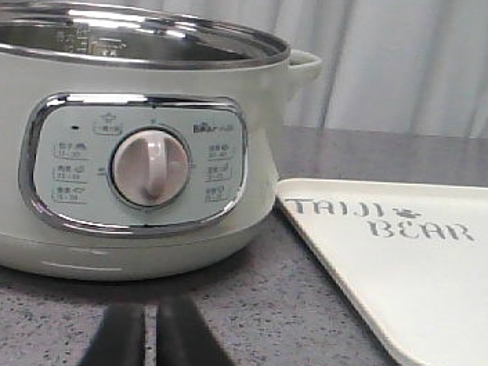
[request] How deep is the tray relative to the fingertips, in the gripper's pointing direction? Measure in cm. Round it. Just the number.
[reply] 28
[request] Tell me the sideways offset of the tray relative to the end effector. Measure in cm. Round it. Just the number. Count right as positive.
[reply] +22
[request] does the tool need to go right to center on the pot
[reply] no
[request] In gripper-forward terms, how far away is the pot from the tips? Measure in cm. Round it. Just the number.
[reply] 22
